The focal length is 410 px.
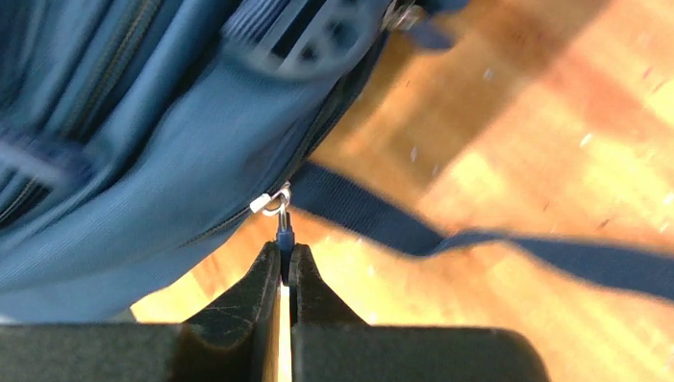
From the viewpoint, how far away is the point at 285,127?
130 mm

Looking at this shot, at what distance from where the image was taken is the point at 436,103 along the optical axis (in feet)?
0.548

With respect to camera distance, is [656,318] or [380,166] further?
[380,166]

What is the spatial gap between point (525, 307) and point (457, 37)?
105 millimetres

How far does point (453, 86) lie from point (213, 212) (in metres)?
0.102

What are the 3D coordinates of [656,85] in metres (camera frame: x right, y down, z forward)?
(0.099, -0.033, 0.136)

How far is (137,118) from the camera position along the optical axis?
0.124 metres

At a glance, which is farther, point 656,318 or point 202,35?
point 656,318

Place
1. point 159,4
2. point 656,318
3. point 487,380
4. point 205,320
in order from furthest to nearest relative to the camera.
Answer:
point 656,318 → point 159,4 → point 205,320 → point 487,380

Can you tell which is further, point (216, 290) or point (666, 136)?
point (216, 290)

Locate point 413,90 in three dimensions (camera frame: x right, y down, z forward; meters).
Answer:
(0.031, -0.040, 0.171)

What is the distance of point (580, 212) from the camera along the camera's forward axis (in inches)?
5.80

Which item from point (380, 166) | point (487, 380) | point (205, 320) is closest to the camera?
point (487, 380)

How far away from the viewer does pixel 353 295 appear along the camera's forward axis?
19.0cm

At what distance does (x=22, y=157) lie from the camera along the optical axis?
122 mm

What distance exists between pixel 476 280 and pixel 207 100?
12.0 cm

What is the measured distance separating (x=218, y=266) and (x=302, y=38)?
15.5 centimetres

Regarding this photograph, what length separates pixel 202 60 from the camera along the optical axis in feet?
0.402

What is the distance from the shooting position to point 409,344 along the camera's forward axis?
0.107 feet

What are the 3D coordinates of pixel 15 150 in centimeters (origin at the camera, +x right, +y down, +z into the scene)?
(-10.0, -1.3, 12.1)

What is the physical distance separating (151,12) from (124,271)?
0.346ft

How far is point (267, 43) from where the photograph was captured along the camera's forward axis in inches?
4.37
